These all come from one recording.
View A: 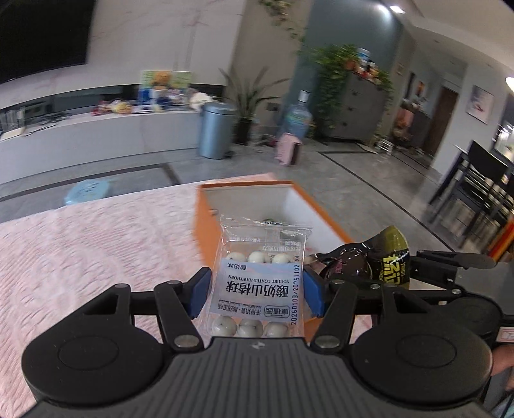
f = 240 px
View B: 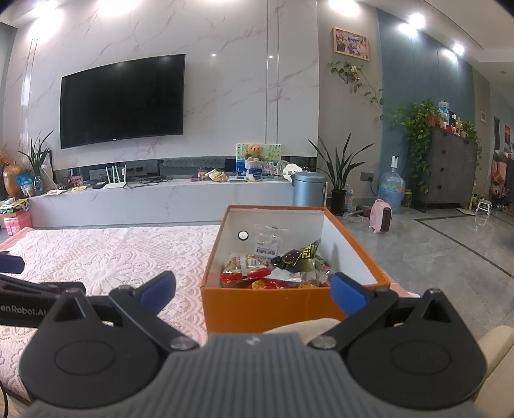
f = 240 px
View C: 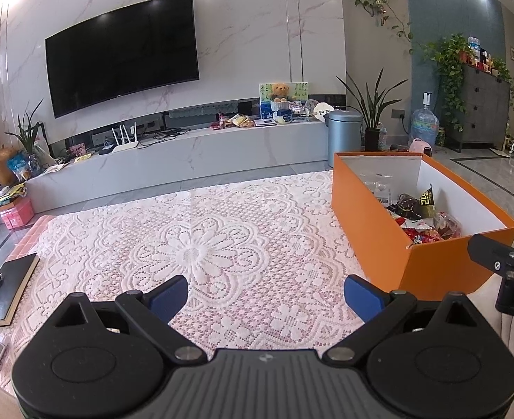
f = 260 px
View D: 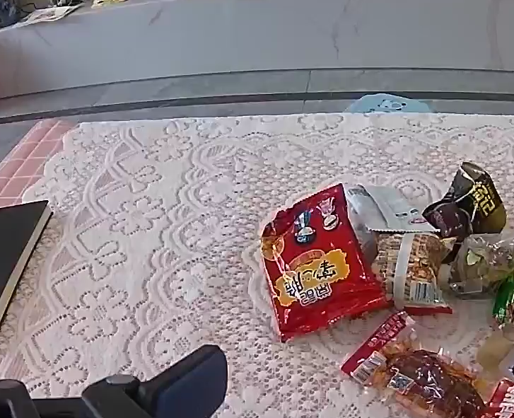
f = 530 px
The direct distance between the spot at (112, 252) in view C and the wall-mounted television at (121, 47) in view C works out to 1.69 m.
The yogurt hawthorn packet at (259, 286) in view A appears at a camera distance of 0.13 m.
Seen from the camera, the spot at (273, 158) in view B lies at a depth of 2.06 m.
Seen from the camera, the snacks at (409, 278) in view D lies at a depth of 0.39 m.
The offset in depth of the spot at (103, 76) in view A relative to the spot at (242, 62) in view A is -0.60 m.
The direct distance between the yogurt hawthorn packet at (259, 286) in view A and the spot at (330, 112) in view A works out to 2.82 m.
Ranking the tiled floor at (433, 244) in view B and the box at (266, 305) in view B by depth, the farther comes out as the tiled floor.
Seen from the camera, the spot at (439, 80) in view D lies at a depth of 1.71 m.
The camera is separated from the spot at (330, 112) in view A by 2.51 m.
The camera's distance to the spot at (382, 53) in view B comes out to 1.91 m.
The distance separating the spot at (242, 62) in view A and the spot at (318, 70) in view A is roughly 1.01 m.
